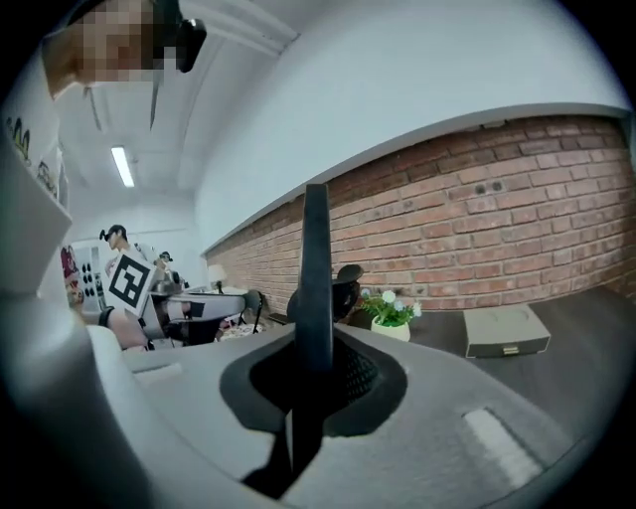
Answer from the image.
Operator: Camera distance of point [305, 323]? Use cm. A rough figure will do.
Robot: 8 centimeters.
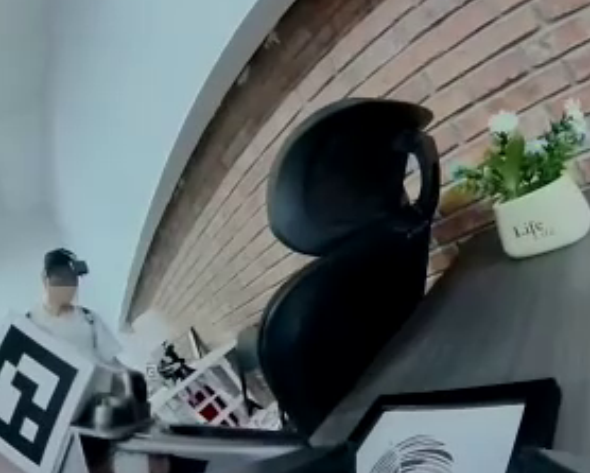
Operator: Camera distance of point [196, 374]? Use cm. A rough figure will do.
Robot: 154 centimeters.
